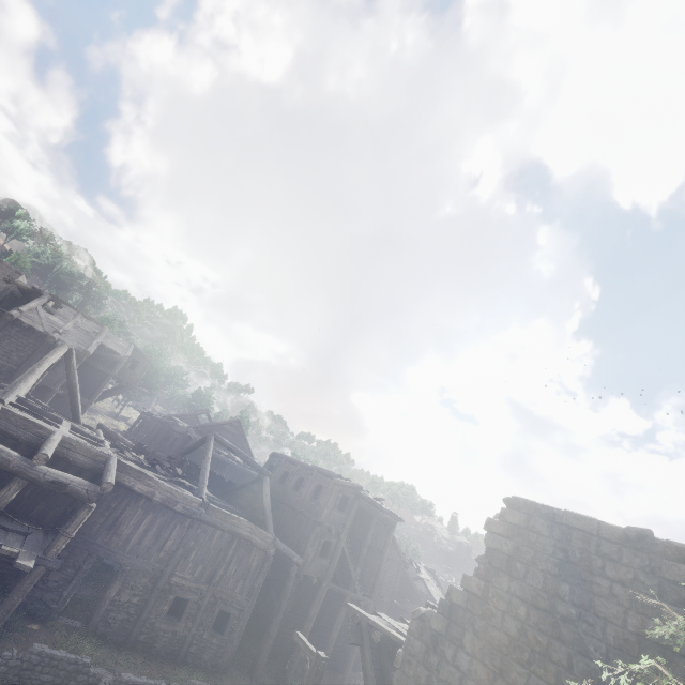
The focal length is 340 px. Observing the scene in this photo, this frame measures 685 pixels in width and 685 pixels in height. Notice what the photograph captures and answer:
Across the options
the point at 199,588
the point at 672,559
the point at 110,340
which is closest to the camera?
the point at 672,559

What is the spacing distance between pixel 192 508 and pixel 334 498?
906cm

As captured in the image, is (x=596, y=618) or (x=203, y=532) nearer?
(x=596, y=618)

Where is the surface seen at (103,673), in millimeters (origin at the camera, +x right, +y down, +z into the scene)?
(-7666, 10616, 10977)

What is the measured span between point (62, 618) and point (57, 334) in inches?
711

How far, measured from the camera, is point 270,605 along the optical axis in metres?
22.3

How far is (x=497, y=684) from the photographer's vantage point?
8.05 meters

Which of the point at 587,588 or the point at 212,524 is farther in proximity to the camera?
the point at 212,524

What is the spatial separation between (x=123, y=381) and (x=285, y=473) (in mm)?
17057

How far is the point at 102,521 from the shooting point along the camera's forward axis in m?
14.1

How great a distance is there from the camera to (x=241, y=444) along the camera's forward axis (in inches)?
1464

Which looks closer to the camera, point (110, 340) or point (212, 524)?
point (212, 524)

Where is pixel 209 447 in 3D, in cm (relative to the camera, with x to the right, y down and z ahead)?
(-799, 632, 2053)

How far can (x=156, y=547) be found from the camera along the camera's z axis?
1525 cm

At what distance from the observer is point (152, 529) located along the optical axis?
1525 centimetres

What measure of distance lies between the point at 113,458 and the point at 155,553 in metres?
4.73

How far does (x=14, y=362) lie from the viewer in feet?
74.4

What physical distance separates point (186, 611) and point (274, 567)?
9.20m

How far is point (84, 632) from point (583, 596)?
54.1 ft

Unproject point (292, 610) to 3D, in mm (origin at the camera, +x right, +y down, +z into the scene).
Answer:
(-3142, 16928, 21625)

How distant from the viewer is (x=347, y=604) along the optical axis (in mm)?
11602

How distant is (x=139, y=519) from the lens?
15000 millimetres

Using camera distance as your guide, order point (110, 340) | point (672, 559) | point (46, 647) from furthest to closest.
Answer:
point (110, 340), point (46, 647), point (672, 559)
